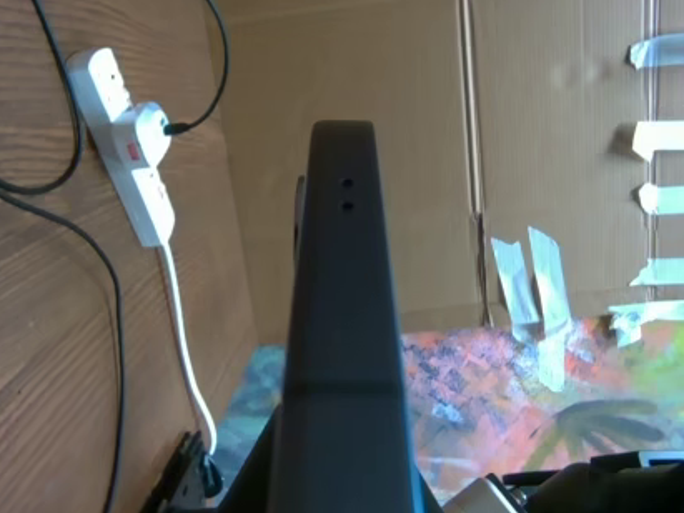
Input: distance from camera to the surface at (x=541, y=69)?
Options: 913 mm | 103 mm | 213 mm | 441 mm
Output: 913 mm
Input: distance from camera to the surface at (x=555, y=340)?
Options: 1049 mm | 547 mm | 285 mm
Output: 1049 mm
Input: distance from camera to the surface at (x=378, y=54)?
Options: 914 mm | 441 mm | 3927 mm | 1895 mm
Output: 914 mm
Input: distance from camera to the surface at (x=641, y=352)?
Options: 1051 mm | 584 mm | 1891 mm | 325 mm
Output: 1051 mm
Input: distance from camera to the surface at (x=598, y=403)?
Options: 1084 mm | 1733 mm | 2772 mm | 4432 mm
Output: 1084 mm
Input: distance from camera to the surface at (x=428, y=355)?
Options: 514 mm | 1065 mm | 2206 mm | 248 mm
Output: 1065 mm
